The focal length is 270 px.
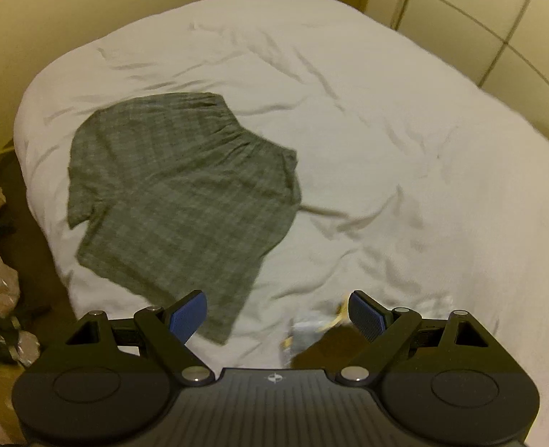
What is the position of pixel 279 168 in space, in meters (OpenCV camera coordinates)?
(0.009, -0.099, 0.465)

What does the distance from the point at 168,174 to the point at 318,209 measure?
268mm

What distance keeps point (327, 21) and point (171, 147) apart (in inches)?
31.99

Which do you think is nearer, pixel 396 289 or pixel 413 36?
pixel 396 289

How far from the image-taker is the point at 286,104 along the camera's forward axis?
547 millimetres

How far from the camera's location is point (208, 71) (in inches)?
23.42

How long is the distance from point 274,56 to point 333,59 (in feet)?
0.564

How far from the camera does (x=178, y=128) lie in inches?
19.08

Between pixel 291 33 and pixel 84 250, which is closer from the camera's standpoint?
pixel 84 250

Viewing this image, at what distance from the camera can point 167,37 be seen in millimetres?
661

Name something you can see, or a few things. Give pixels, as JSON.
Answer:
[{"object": "tiled wall", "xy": [494, 33]}]

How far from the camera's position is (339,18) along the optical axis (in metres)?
0.829

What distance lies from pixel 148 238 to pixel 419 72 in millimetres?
921

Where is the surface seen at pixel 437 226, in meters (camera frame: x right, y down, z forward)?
(0.276, 0.002, 0.384)

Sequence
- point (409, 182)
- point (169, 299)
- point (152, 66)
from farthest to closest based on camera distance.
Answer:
point (152, 66), point (409, 182), point (169, 299)

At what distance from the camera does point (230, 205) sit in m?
0.414

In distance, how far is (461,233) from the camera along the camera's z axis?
0.367m

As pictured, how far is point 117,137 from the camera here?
1.499ft
